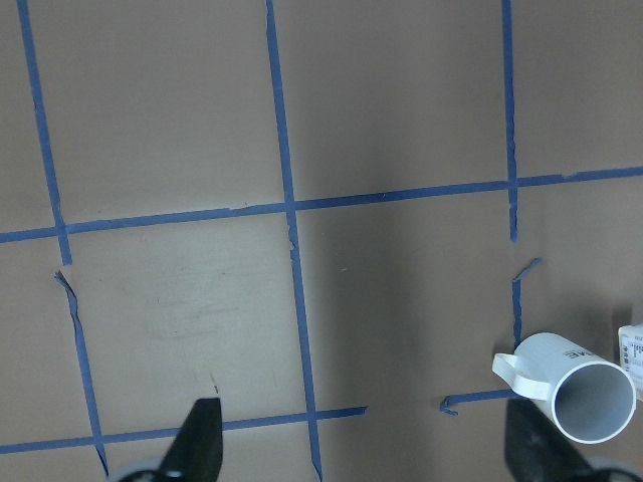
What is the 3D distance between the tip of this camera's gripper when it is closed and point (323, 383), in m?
0.375

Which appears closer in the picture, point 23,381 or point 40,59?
point 40,59

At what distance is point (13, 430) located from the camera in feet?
1.677

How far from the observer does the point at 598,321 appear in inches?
20.75

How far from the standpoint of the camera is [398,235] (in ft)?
1.647

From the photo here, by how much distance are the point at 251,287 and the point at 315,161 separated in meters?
0.152

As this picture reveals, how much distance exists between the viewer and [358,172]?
1.609 feet

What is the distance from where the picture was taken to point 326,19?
18.41 inches

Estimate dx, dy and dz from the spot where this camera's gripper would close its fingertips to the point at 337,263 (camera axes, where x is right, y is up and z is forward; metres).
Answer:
(0.000, 0.033, 0.343)

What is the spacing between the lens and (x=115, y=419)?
1.690 ft

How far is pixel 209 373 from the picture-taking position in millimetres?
513

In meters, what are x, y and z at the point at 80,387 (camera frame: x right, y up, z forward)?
(-0.268, -0.161, 0.508)

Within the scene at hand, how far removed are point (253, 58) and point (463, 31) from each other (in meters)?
0.216

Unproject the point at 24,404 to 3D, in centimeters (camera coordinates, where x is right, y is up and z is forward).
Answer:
(-33.1, -18.0, 50.8)

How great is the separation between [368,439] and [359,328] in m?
0.132

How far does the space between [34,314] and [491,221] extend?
1.644 ft

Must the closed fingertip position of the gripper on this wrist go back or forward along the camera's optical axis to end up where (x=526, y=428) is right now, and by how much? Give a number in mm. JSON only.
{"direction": "back", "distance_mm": 30}

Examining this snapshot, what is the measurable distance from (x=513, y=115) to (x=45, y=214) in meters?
0.500

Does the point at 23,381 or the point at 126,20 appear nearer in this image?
the point at 126,20

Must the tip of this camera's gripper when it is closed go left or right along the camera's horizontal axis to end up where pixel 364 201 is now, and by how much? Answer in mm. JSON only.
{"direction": "right", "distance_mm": 29}

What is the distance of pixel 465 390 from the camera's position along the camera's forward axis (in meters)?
0.530

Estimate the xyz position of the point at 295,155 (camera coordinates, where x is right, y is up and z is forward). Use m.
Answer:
(-0.031, 0.089, 0.485)

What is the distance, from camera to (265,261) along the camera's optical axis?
0.499m

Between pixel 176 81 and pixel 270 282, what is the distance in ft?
0.747
